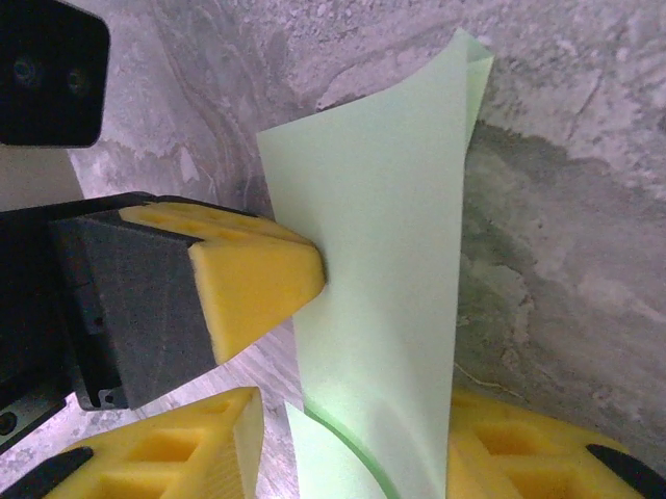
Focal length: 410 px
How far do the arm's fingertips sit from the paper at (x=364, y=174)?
5.7 centimeters
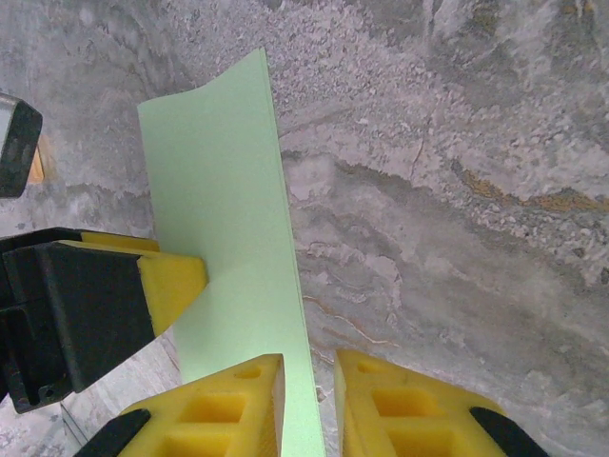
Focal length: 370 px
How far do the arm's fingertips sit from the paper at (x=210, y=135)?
12.6 centimeters
